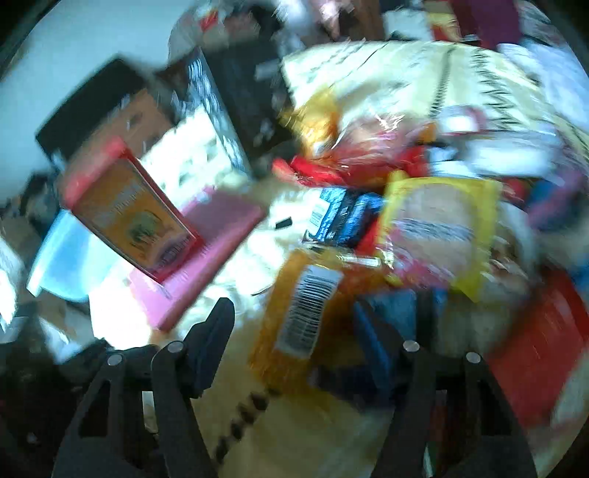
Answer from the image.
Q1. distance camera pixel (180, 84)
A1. The distance from the camera to pixel (180, 84) is 127 cm.

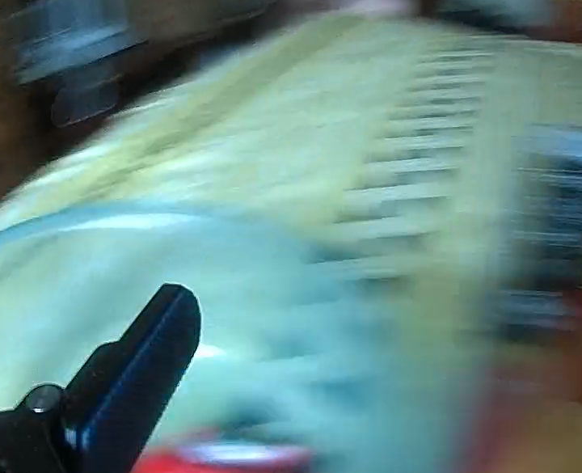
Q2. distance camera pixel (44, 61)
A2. The distance from the camera to pixel (44, 61) is 124 cm.

